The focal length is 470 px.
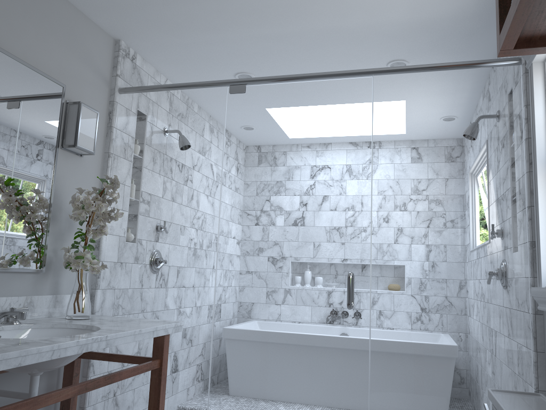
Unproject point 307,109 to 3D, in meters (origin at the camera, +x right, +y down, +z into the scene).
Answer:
(0.57, -1.59, 7.85)

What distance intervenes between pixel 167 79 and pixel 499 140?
14.1ft

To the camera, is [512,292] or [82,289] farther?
[512,292]

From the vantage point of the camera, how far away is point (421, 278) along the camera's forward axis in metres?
6.33

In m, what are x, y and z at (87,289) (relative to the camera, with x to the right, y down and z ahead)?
(-0.94, 0.42, 2.39)

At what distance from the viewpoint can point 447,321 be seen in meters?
6.08

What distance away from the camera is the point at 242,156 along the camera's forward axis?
7.77 m

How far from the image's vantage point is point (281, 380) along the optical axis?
17.3 feet

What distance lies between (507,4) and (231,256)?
5784 millimetres

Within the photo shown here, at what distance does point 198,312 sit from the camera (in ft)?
19.1

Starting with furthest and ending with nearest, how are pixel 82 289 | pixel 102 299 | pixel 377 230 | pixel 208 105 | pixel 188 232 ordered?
pixel 208 105
pixel 377 230
pixel 188 232
pixel 102 299
pixel 82 289

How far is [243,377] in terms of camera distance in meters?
5.43

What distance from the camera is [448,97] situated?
22.3ft

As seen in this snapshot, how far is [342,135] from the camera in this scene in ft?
24.5

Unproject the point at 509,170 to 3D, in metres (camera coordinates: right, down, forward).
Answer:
(2.73, -0.40, 5.46)

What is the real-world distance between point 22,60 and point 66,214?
80cm

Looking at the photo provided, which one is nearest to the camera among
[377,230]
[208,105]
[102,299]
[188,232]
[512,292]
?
[512,292]

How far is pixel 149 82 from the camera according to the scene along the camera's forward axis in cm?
328

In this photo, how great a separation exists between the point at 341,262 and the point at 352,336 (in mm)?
1022

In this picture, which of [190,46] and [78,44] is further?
[190,46]

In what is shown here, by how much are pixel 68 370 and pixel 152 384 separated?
49cm

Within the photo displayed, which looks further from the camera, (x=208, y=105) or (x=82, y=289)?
(x=208, y=105)

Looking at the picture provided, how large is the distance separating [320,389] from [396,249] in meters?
2.31
